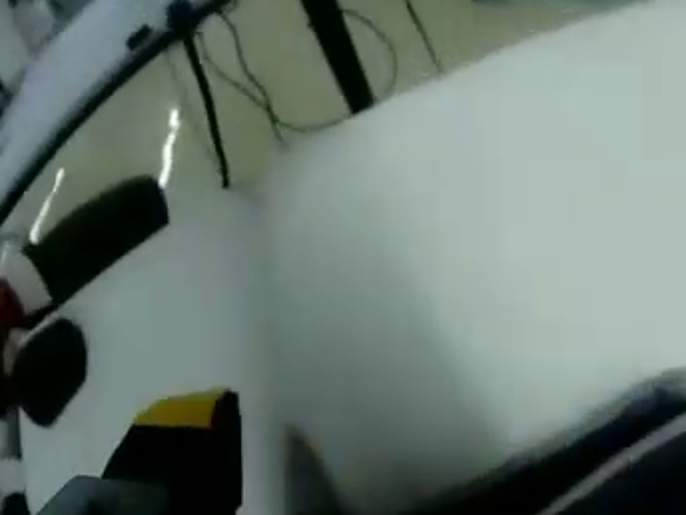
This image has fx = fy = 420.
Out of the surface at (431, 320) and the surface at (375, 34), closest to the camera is the surface at (431, 320).
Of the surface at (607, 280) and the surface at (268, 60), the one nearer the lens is the surface at (607, 280).
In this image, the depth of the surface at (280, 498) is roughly 0.17 metres.
